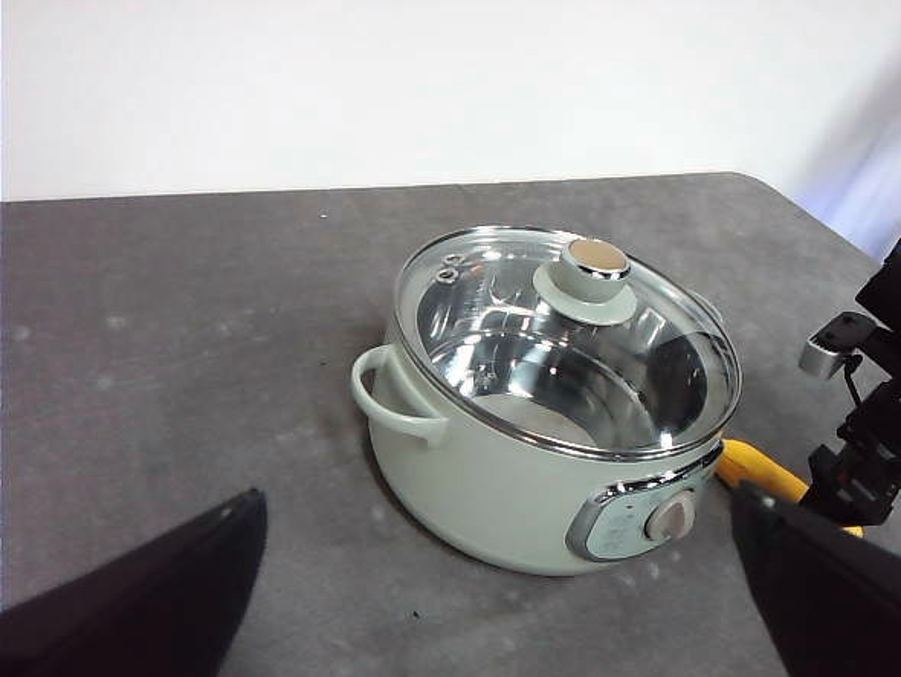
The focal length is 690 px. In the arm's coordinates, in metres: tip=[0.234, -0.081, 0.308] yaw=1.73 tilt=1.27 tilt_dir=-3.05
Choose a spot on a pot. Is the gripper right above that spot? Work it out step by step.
Pot: pixel (506, 491)
Spot straight below the gripper: below the image
Gap right in the image ≈ 0.046 m
Gap up in the image ≈ 0.184 m
Image right, in the arm's axes = (cos(yaw), sin(yaw)) = (cos(1.73), sin(1.73)) = (-0.159, 0.987)
Image up, in the arm's axes = (-sin(yaw), cos(yaw)) = (-0.987, -0.159)
Move = gap right × image right + gap up × image up = 0.046 × (-0.159, 0.987) + 0.184 × (-0.987, -0.159) = (-0.189, 0.016) m
Target = tip + move = (0.234, -0.081) + (-0.189, 0.016) = (0.045, -0.065) m
Distance to move = √((-0.189)² + 0.016²) = 0.190 m
Lined up (within 0.02 m)? 0.190 ≥ 0.02, so no
